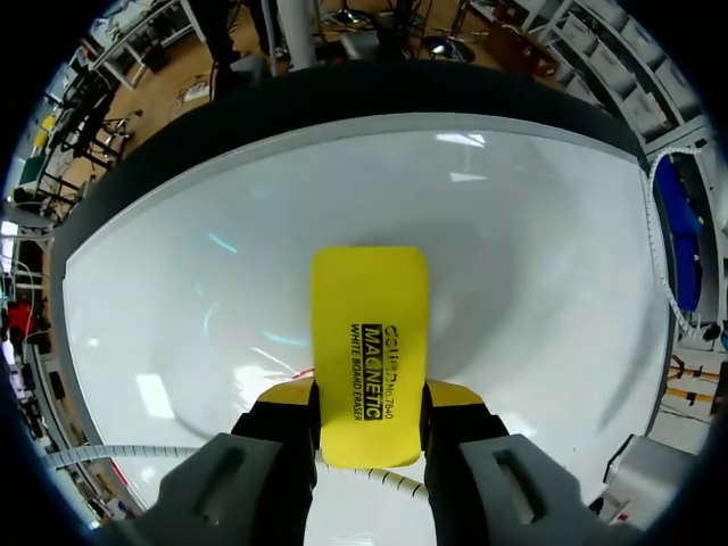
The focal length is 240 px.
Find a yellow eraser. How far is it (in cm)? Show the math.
Position in the image: (367, 289)
Edge pixels: (314, 358), (426, 356)
Apparent span = sqrt((426 - 314)**2 + (358 - 356)**2) = 112 px
Physical span ~ 4.4 cm
Distance = focal length * physical span / apparent span = 240 * 4.4 / 112 = 9.4 cm
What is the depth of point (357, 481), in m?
0.116
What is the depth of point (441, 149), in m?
0.129
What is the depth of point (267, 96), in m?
0.130
